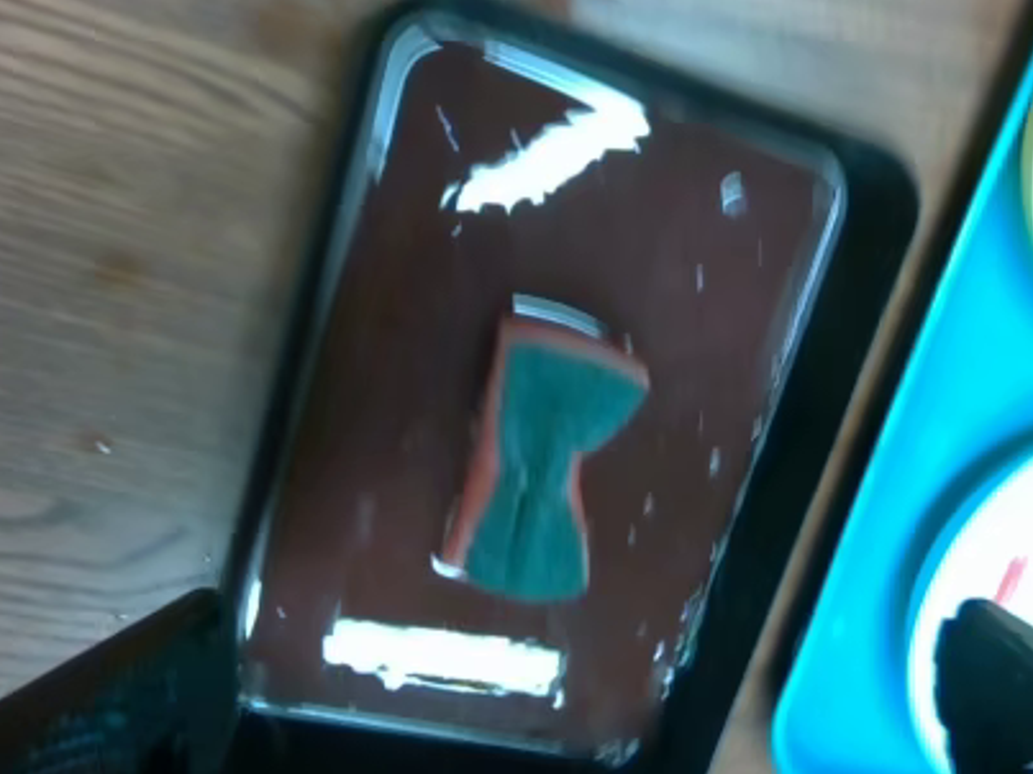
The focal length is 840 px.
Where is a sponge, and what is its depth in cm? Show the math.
Pixel: (567, 388)
Endpoints: (511, 598), (581, 330)
Size in pixels = sqrt((581 - 511)^2 + (598 - 330)^2) = 277 px
True size: about 9.8 cm
Distance = focal length * true size / size in pixels = 840 * 9.8 / 277 = 29.7 cm
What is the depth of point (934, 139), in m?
0.319
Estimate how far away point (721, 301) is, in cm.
31.2
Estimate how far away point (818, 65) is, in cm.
30.3
